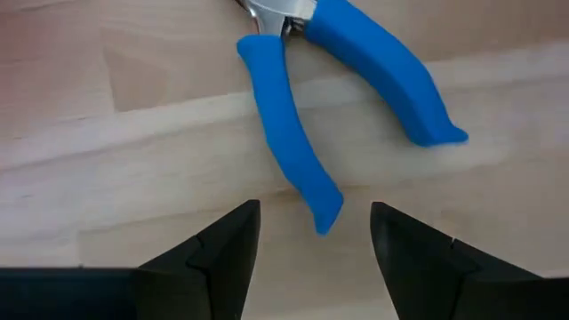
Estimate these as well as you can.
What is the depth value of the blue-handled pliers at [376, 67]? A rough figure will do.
Looking through the camera, the blue-handled pliers at [376, 67] is about 10 cm away.

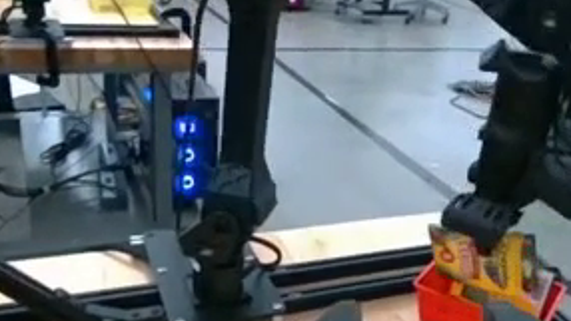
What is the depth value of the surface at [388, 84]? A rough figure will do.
Looking through the camera, the surface at [388, 84] is about 485 cm away.

